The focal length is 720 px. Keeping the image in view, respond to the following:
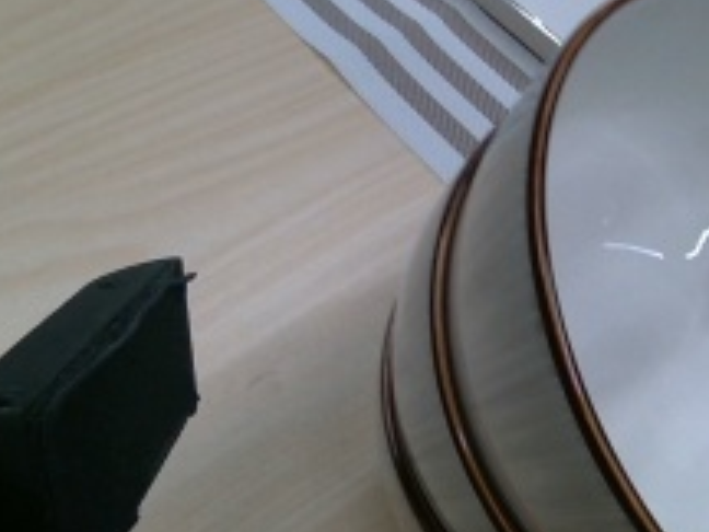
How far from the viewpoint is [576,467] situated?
3.30 inches

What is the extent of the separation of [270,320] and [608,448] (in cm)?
15.7

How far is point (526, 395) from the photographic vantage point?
9.1cm

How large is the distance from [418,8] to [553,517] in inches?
10.64

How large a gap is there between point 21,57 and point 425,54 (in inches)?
6.21

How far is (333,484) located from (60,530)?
13.8 centimetres

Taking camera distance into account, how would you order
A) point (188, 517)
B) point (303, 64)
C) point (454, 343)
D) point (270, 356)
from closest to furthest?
point (454, 343) < point (188, 517) < point (270, 356) < point (303, 64)

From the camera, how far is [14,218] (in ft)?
0.784

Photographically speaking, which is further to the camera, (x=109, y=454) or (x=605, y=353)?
(x=605, y=353)

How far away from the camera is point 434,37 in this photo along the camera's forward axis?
30.8 centimetres

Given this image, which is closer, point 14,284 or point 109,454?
point 109,454

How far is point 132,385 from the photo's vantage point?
8.2cm

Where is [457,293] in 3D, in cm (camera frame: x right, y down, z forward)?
(1.6, 0.4, 10.9)

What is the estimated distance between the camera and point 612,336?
15.9cm

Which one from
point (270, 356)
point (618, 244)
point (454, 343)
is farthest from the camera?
point (270, 356)

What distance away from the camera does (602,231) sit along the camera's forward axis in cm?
15.5

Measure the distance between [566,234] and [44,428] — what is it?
11.6 centimetres

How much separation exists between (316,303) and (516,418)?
0.462ft

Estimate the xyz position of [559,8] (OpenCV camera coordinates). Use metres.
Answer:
(0.097, -0.121, 0.327)

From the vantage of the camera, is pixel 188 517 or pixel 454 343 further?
pixel 188 517

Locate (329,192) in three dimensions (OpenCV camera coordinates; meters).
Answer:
(-0.008, -0.026, 0.256)

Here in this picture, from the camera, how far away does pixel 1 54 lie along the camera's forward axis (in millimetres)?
279

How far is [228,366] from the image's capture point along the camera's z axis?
0.217 metres
